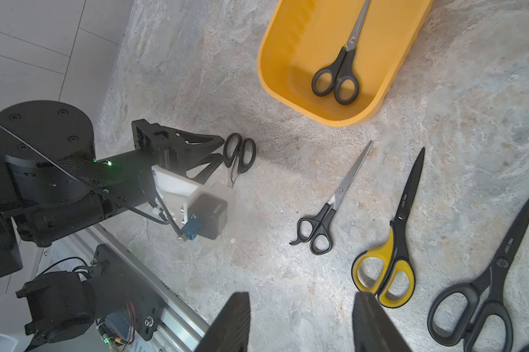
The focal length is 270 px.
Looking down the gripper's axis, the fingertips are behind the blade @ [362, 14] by 33.1 cm.
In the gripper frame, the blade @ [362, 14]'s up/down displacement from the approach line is 7.4 cm up.
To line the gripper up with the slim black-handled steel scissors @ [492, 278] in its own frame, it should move 19.1 cm right and 14.3 cm down.
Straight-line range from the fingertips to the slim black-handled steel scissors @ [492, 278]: 27.1 cm.
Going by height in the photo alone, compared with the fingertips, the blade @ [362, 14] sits higher.
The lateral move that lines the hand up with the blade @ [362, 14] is 7.8 cm right.
